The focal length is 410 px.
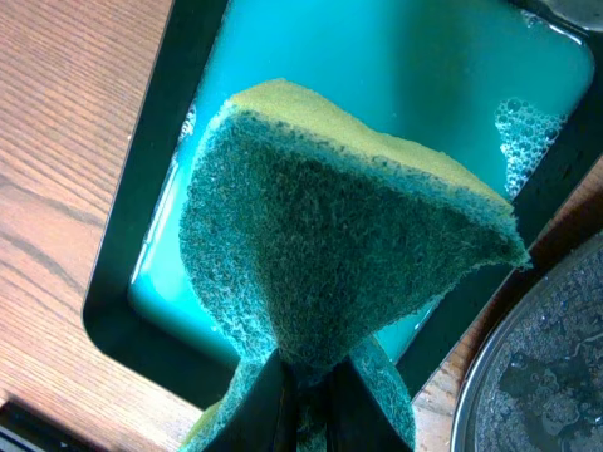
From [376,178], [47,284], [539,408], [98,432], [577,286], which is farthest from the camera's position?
[98,432]

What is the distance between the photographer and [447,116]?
0.199 meters

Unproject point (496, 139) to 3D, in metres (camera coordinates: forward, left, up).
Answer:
(0.196, -0.095, 0.042)

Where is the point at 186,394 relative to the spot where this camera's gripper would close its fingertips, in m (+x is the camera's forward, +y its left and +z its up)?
(0.155, 0.071, -0.070)

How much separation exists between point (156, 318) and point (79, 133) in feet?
0.424

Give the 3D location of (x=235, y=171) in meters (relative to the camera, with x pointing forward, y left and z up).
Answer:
(0.079, 0.013, 0.011)

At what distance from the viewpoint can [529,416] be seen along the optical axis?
0.782ft

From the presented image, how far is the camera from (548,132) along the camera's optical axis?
190mm

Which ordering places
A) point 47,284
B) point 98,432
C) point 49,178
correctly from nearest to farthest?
point 49,178
point 47,284
point 98,432

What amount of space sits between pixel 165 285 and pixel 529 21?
9.79 inches

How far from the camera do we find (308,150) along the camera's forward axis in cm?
7.4

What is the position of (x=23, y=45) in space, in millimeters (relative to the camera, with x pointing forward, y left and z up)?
(248, 168, 109)

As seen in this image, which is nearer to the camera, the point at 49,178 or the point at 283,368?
the point at 283,368

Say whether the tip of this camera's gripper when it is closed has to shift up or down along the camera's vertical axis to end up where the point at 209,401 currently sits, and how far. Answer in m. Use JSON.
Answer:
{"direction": "down", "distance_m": 0.075}

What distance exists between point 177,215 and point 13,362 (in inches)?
8.66

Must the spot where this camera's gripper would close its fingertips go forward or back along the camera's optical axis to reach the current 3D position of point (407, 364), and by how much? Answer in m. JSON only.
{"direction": "forward", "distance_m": 0.140}

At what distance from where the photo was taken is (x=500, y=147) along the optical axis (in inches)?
7.75

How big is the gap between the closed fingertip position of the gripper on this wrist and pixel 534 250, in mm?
169

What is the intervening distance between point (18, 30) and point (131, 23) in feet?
0.253

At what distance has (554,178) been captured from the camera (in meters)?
0.177

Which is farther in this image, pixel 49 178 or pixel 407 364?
pixel 49 178

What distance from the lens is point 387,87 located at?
0.201 metres

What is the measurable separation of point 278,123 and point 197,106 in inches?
6.59

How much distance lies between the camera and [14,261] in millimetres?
304

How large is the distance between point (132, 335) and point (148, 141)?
0.133 m

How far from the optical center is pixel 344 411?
0.065 meters

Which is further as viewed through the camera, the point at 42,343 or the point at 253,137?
the point at 42,343
